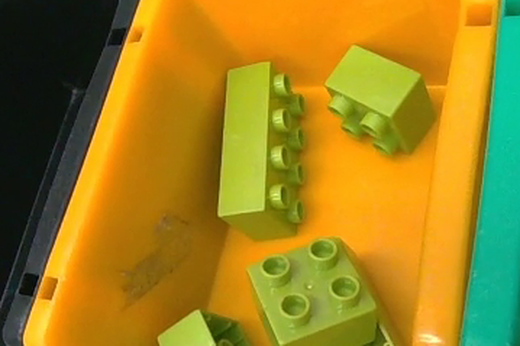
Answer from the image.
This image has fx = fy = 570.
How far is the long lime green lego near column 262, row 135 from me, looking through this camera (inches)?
around 8.4 inches
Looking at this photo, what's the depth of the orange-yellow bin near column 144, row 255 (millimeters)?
around 197 millimeters
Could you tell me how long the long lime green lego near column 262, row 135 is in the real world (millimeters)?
around 69 millimeters
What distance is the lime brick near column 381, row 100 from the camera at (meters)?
around 0.199 meters
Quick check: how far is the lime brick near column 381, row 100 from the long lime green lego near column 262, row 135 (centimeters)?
around 4.6 centimeters
